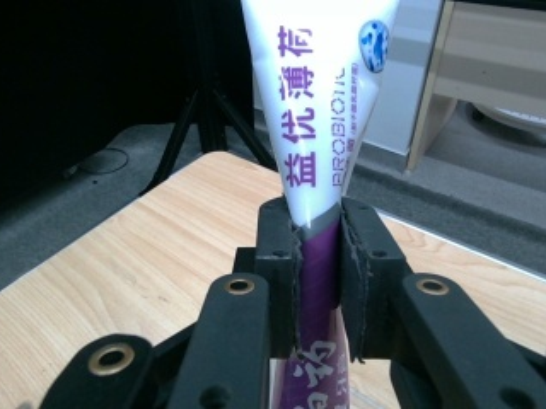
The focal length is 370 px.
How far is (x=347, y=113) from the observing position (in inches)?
3.48

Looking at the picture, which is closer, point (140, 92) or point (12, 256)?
point (12, 256)

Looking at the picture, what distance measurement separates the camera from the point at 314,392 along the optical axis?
10.0 cm

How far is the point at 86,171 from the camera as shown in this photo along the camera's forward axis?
161.1cm

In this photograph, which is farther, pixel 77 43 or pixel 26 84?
pixel 77 43

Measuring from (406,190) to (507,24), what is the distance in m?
0.588

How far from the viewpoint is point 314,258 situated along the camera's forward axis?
0.093 m

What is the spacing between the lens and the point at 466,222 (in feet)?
3.985

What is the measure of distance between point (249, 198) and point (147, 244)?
0.122 m

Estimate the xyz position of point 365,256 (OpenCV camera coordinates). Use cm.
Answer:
(2.0, 1.1, 7.7)

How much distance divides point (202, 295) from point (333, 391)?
0.795 feet

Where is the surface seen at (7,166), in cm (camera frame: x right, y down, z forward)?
(-92.8, -13.4, 130.6)

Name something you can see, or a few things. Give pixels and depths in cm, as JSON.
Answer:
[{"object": "tube", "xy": [319, 111], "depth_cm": 8.8}]

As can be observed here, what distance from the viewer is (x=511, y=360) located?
0.172ft

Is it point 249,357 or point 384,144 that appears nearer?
point 249,357

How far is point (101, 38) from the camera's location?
1.388 m

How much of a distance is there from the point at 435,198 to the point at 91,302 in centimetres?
124.2

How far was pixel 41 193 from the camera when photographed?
150.7cm
